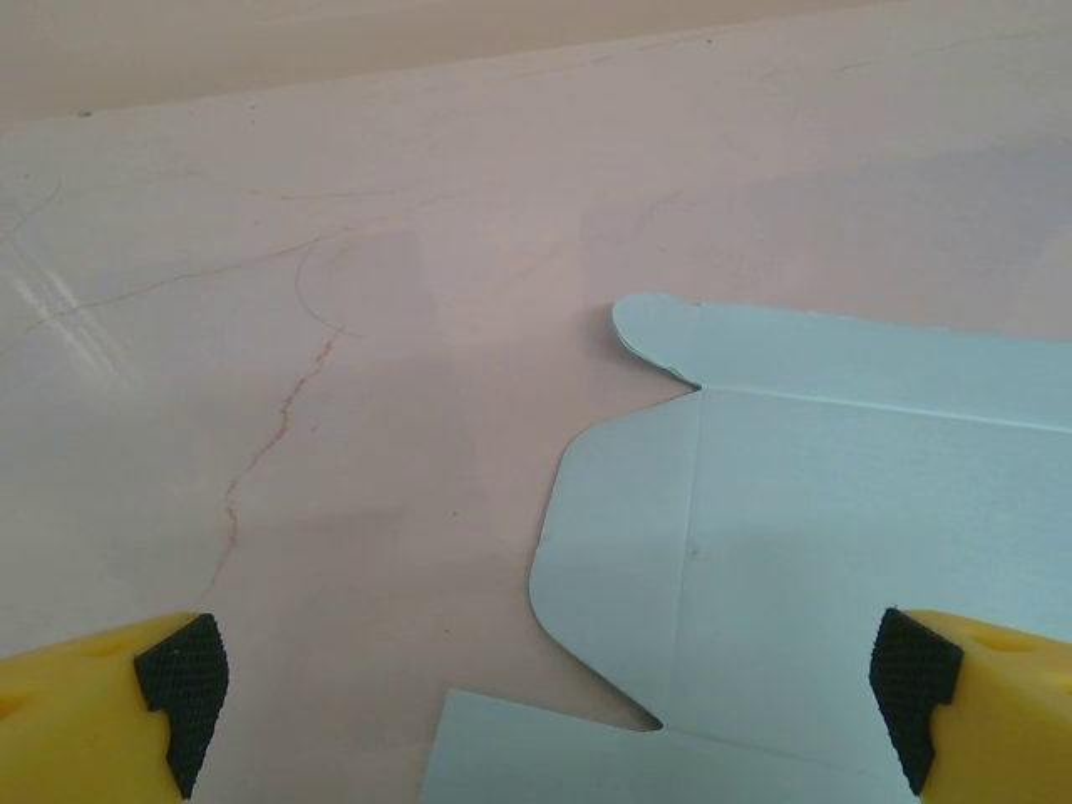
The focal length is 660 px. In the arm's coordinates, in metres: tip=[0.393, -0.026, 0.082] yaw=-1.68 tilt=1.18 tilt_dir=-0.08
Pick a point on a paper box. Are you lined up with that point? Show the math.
Paper box: pixel (804, 503)
Where the gripper would land if it went straight down: (569, 765)
Offset right in the picture ≈ 0.067 m
Offset up in the picture ≈ 0.063 m
Picture right, in the arm's axes = (cos(yaw), sin(yaw)) = (cos(-1.68), sin(-1.68)) = (-0.109, -0.994)
Picture up, in the arm's axes = (-sin(yaw), cos(yaw)) = (0.994, -0.109)
Move = offset right · picture right + offset up · picture up = 0.067 · (-0.109, -0.994) + 0.063 · (0.994, -0.109) = (0.055, -0.073) m
Target = tip + move = (0.393, -0.026) + (0.055, -0.073) = (0.448, -0.099) m
Length of the move = √(0.055² + (-0.073)²) = 0.091 m
Lined up (within 0.02 m)? 0.091 ≥ 0.02, so no
